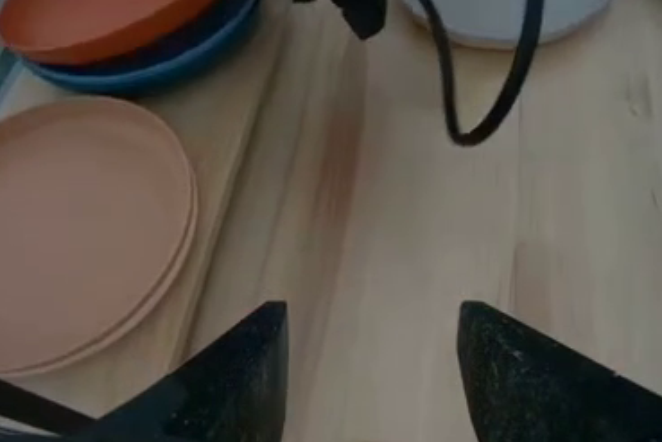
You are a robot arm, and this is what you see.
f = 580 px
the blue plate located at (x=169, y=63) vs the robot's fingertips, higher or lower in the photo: higher
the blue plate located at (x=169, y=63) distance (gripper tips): 12.9 inches
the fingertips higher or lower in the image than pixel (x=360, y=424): higher
